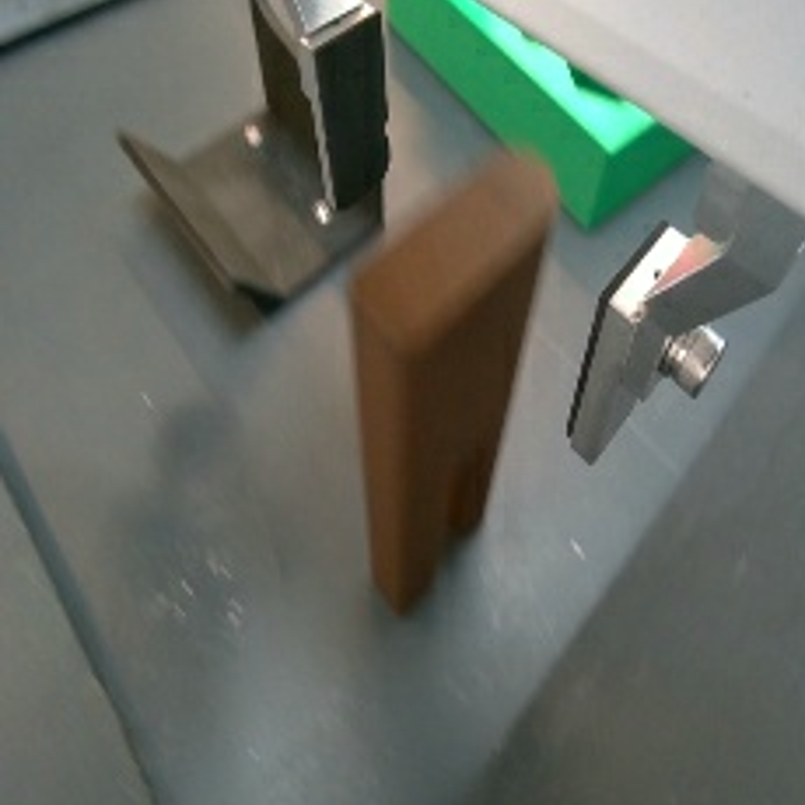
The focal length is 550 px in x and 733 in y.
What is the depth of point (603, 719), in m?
0.201
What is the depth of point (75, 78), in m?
0.400
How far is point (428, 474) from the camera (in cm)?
17.4
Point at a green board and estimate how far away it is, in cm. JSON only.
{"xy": [603, 152], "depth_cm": 32.2}
